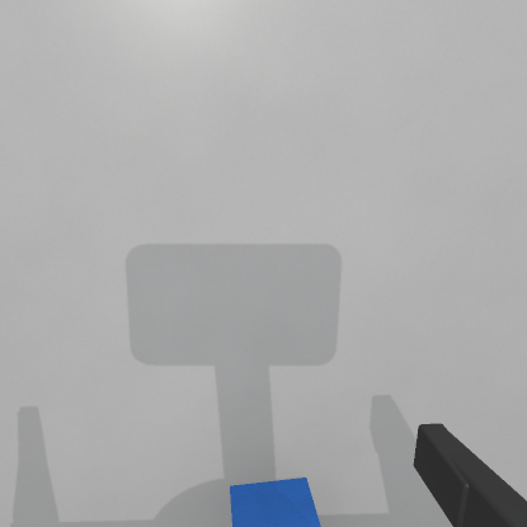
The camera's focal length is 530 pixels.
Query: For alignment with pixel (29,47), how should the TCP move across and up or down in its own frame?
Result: Left: 42 mm / up: 90 mm.
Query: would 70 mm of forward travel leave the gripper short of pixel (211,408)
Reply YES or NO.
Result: NO.
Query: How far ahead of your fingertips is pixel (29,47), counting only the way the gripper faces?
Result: 47 mm.
